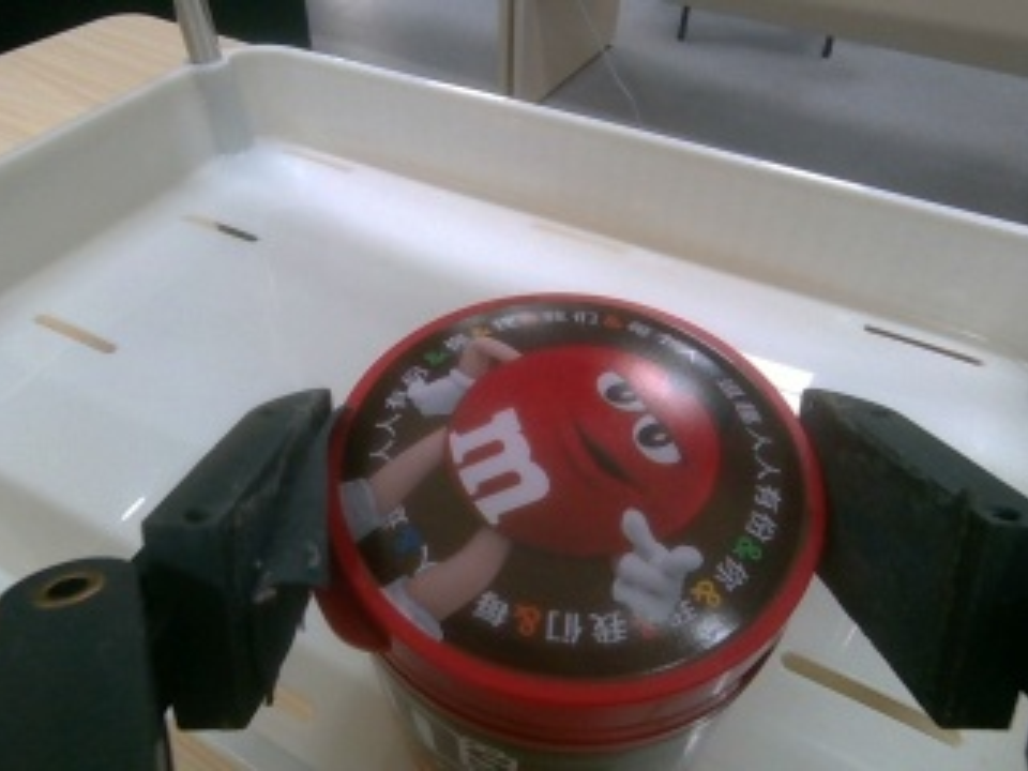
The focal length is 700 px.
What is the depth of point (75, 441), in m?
0.186
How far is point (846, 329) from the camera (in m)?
0.218
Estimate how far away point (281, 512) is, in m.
0.077
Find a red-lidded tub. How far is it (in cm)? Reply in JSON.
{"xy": [579, 489], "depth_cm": 8.0}
